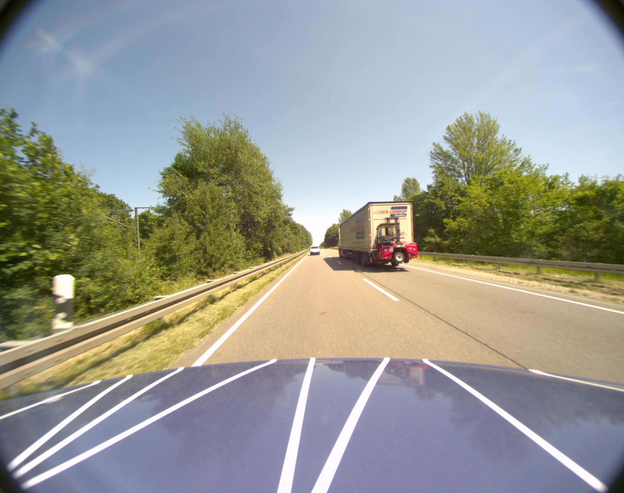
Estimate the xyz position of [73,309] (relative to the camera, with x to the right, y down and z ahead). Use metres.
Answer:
(-4.68, 1.17, 4.28)

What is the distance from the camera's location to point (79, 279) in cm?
464

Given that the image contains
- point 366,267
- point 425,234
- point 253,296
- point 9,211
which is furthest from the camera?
point 366,267

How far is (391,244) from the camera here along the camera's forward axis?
11111 millimetres

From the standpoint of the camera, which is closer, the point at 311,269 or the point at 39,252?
the point at 39,252

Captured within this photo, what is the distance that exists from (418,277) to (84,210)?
11756mm

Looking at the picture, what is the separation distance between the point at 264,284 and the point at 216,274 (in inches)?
158

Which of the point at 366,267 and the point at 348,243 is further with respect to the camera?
the point at 348,243

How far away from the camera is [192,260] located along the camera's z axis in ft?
40.4

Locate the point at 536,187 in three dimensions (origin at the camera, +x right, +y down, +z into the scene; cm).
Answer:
(1407, -386, 1379)

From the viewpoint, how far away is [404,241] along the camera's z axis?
36.2 ft

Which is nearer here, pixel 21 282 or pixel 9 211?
pixel 9 211

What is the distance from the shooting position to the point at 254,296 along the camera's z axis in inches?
298

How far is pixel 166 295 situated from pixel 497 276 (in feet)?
48.0

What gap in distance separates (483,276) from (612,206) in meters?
8.41

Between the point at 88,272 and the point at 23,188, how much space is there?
2.34m

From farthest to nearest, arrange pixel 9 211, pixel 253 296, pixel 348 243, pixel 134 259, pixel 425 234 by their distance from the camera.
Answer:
pixel 348 243
pixel 425 234
pixel 134 259
pixel 253 296
pixel 9 211

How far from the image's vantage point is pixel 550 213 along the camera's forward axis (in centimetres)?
1604

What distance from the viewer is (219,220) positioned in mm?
13839

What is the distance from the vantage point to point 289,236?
5208cm

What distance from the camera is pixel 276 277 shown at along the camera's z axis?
11978mm

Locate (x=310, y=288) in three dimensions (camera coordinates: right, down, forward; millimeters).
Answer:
(-123, 1581, 8759)

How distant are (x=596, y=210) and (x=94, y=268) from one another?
2303 centimetres
